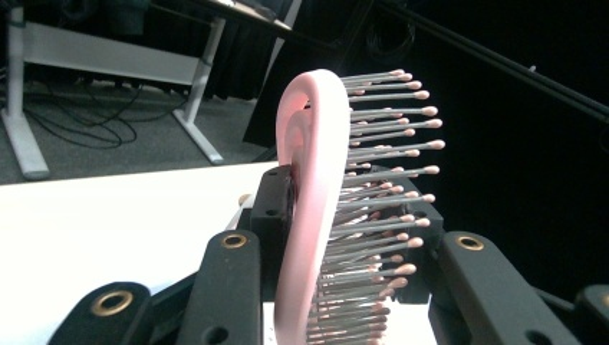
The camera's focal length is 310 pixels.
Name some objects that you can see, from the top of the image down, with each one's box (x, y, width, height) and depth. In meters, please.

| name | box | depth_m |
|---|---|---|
| white metal desk frame | [1, 7, 225, 173] | 1.140 |
| black cable | [366, 12, 49, 56] | 1.381 |
| black cable | [32, 93, 104, 51] | 1.420 |
| black cable | [23, 108, 99, 42] | 1.284 |

